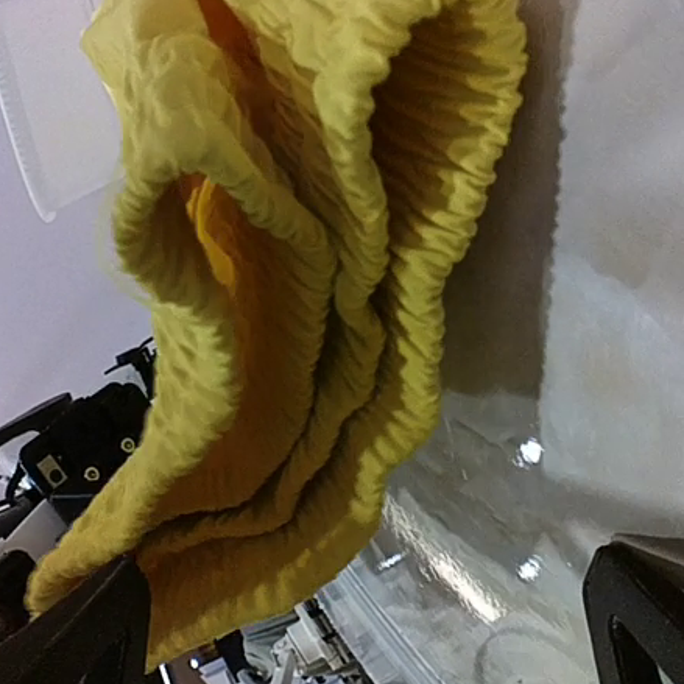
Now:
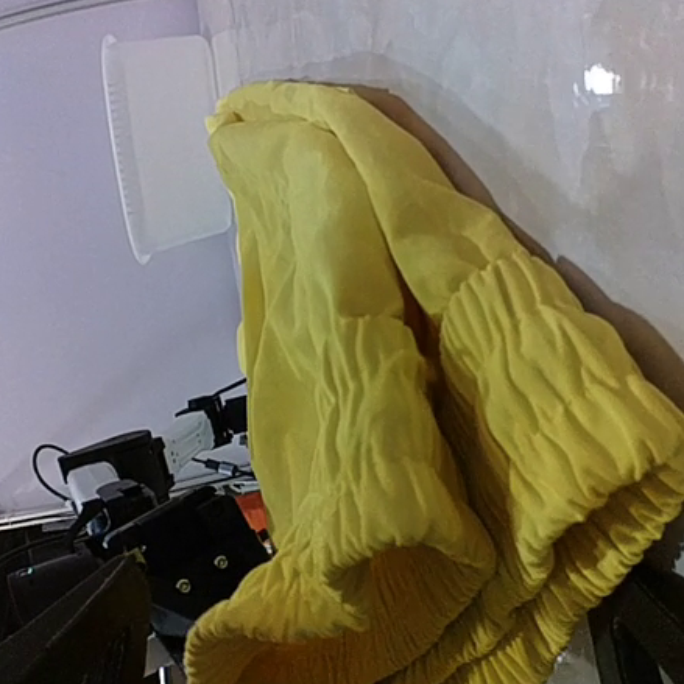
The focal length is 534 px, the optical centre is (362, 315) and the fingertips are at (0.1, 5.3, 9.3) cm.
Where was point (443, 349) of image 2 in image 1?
[260, 40]
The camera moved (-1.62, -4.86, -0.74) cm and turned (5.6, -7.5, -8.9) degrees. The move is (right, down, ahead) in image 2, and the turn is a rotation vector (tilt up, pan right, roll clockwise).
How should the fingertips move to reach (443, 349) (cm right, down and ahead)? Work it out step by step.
Same point in image 1: (260, 40)
Lens distortion: too large to triangulate
Estimated depth ≈ 9.9 cm
Right of the camera = (x − centre x) × depth / focal length = (443 − 362) × 9.9 / 534 = 1.5 cm
Down from the camera = (y − centre y) × depth / focal length = (349 − 315) × 9.9 / 534 = 0.6 cm
From the fingertips = (right, down, depth) − fingertips = (1.5, 0.6, 9.9) − (0.1, 5.3, 9.3) = (1.4, -4.7, 0.6) cm
Between the fingers? no
